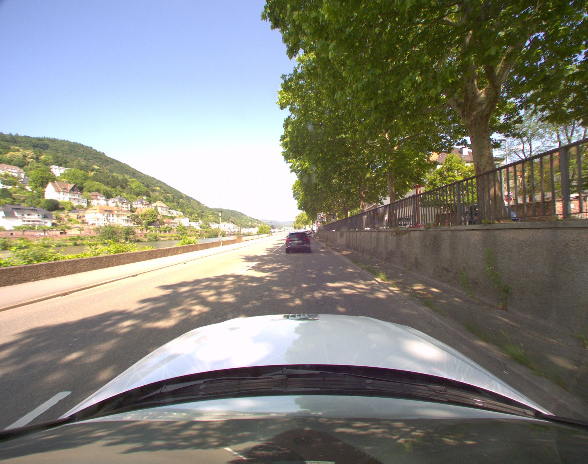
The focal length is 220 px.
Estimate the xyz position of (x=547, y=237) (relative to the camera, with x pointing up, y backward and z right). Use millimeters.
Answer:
(-91, -3052, 3459)

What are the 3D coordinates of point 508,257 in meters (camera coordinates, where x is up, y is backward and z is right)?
(-0.44, -3.64, 3.48)

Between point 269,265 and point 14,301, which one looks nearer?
point 14,301

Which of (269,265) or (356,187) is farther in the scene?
(356,187)

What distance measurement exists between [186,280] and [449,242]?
7.75 meters

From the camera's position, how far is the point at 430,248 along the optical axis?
5872 millimetres

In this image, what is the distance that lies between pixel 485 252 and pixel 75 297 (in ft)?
31.9

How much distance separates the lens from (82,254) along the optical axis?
1082cm

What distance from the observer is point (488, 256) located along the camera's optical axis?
398 cm

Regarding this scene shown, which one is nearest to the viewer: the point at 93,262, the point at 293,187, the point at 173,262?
the point at 93,262

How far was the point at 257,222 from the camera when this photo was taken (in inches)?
1858

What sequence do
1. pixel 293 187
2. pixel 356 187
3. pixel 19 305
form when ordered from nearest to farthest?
pixel 19 305 < pixel 356 187 < pixel 293 187

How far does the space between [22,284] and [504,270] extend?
13.6 meters

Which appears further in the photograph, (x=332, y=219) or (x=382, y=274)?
(x=332, y=219)

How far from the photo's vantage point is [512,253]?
3.58m

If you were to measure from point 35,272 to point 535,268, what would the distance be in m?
14.0

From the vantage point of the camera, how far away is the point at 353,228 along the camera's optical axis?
1546cm

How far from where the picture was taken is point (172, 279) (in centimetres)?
765

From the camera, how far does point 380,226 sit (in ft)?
32.9

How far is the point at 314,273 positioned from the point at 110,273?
882cm

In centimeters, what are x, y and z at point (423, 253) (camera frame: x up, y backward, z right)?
(-63, -619, 353)

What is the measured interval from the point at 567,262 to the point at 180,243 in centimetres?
2342

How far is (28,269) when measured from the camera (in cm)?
784
